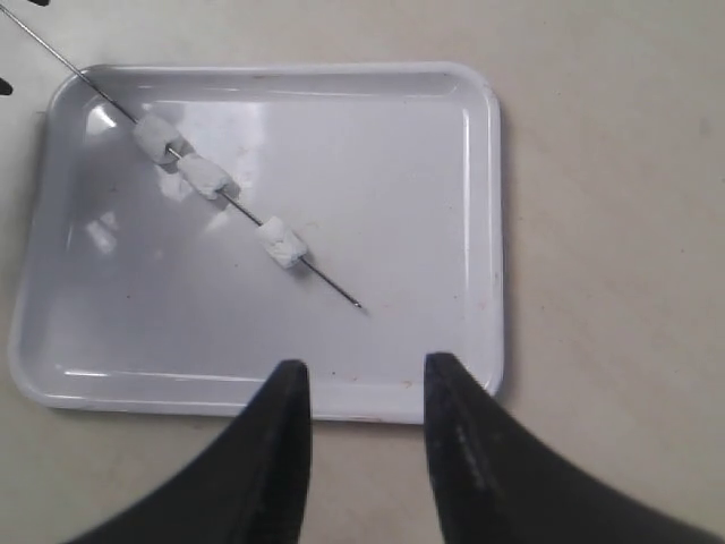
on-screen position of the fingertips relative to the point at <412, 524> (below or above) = Above
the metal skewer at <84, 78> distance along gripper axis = 25.1 centimetres
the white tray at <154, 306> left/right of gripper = Left
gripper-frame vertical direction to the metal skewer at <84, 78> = Up
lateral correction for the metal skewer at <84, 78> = Left
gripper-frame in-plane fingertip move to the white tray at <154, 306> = Left: 11.3 centimetres / down: 6.4 centimetres
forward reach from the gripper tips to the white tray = 18.0 centimetres
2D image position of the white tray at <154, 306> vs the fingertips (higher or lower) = Higher
